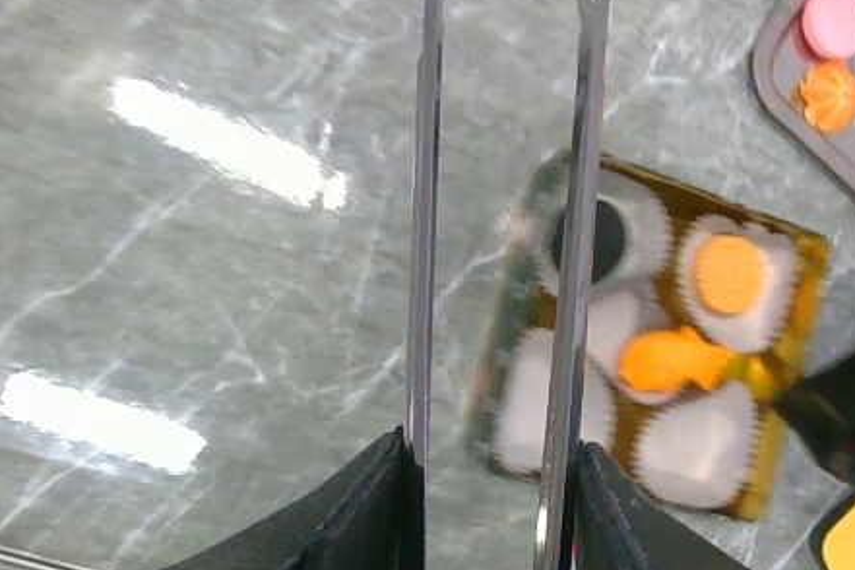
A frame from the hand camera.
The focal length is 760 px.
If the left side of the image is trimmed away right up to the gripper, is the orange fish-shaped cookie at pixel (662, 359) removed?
no
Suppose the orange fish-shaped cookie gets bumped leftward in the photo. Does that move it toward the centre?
yes
